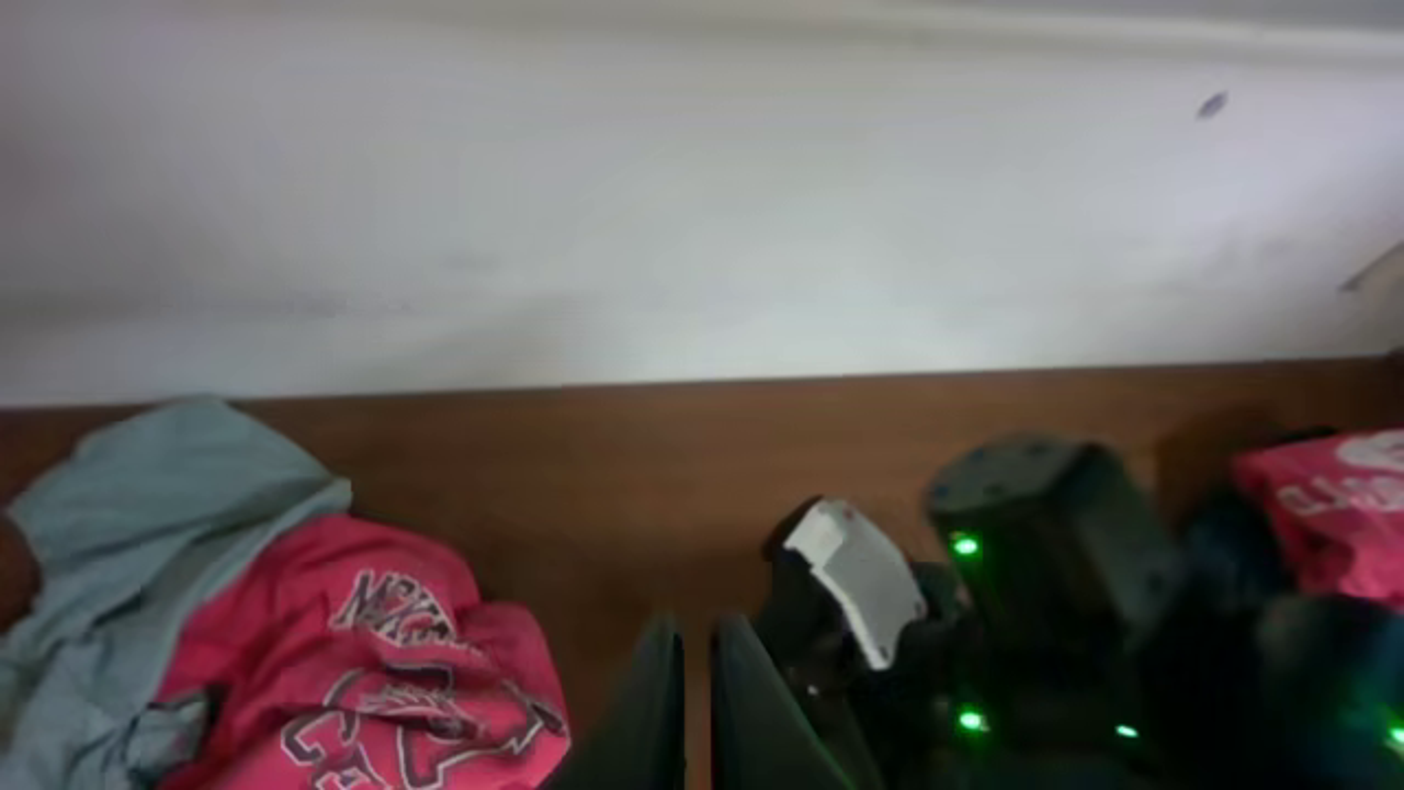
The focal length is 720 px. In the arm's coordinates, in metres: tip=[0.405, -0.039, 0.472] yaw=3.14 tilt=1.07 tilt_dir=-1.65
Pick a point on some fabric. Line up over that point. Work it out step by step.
Fabric: pixel (378, 676)
Spot straight below the gripper: below the image
Error right in the image ≈ -0.150 m
Error up in the image ≈ 0.083 m
Image right, in the arm's axes = (cos(yaw), sin(yaw)) = (cos(3.14), sin(3.14)) = (-1.000, 0.002)
Image up, in the arm's axes = (-sin(yaw), cos(yaw)) = (-0.002, -1.000)
Move = error right * image right + error up * image up = -0.150 * (-1.000, 0.002) + 0.083 * (-0.002, -1.000) = (0.150, -0.083) m
Target = tip + move = (0.405, -0.039) + (0.150, -0.083) = (0.555, -0.122) m
Distance to move = sqrt(0.150^2 + (-0.083)^2) = 0.171 m
Lined up before the move (within 0.02 m)? 0.171 >= 0.02, so no
